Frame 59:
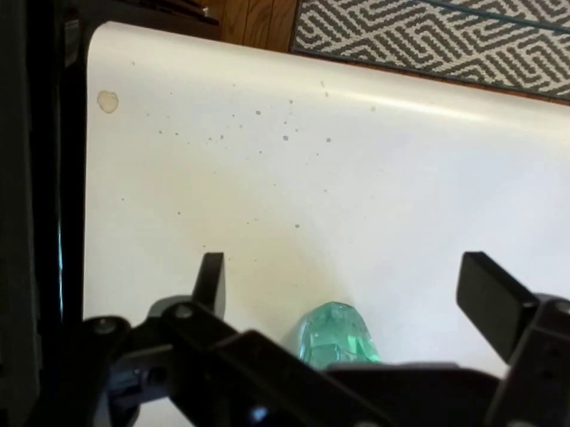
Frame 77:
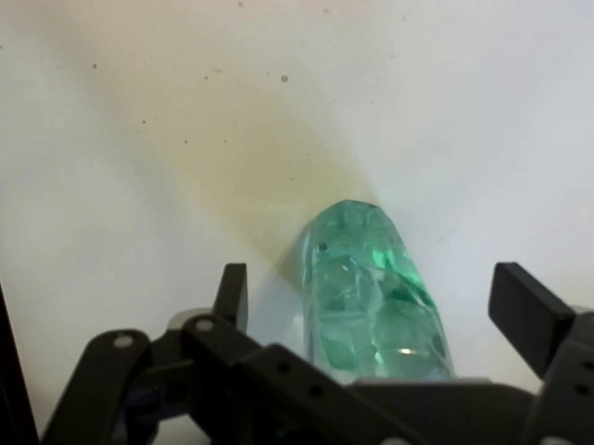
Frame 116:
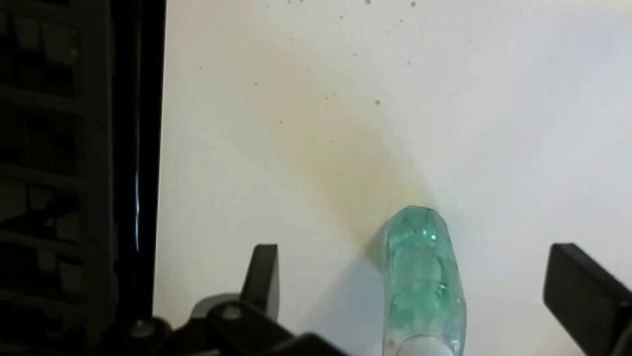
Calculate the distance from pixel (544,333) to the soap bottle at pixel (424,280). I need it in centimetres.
15.6
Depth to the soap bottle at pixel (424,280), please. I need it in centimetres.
26.3
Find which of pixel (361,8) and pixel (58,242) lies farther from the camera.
pixel (58,242)
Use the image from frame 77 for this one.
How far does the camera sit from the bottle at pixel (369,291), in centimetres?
17.7
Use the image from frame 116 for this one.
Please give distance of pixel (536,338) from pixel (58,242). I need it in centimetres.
35.2
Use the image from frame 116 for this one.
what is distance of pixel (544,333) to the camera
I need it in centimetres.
35.8
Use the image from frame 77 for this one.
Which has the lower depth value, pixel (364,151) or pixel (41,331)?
pixel (364,151)
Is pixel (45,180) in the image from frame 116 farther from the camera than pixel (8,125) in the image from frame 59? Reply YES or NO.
YES
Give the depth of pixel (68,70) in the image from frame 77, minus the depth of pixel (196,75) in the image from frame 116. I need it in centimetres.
-13.7
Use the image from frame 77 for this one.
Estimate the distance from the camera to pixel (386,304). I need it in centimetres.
17.3
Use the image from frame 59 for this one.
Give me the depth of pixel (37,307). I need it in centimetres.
28.2
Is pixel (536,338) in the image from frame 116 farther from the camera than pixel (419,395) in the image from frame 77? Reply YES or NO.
YES
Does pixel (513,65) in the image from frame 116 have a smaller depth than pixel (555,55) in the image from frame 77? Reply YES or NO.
NO
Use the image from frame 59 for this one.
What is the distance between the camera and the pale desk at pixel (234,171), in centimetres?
26.7
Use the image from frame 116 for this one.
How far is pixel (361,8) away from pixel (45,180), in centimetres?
23.9
